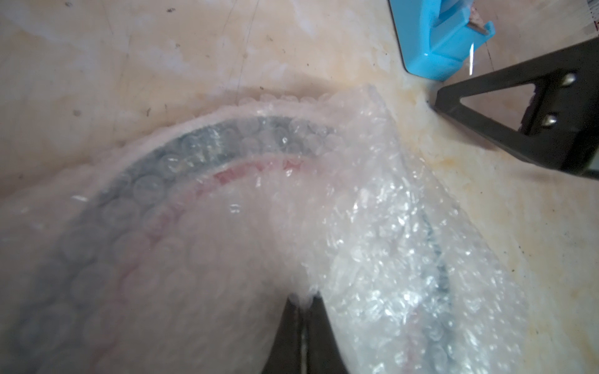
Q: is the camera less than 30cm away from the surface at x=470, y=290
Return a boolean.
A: true
